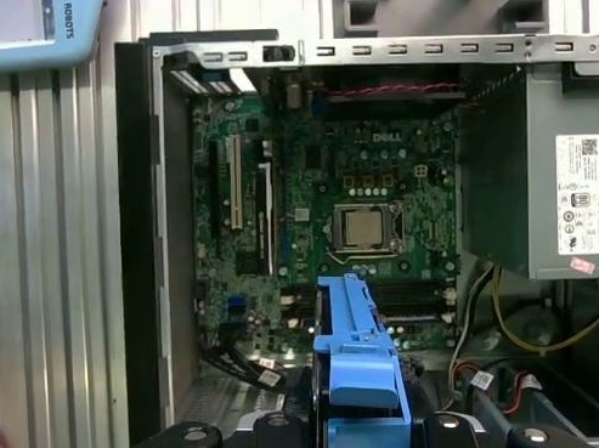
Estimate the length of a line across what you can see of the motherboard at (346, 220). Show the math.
Actual size ≈ 24.1 cm
Endpoints: (196, 225), (454, 218)
Size in the image = √((454 − 196)² + (225 − 218)²) = 258 px
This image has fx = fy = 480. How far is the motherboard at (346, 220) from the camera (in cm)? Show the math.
Depth = focal length × actual size ÷ size in the image = 480 × 24.1 ÷ 258 = 44.8 cm
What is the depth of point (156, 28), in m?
0.459
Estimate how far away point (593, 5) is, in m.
0.463
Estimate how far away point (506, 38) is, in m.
0.293
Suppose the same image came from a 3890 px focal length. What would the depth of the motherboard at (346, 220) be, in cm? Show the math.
Depth = focal length × actual size ÷ size in the image = 3890 × 24.1 ÷ 258 = 363.4 cm
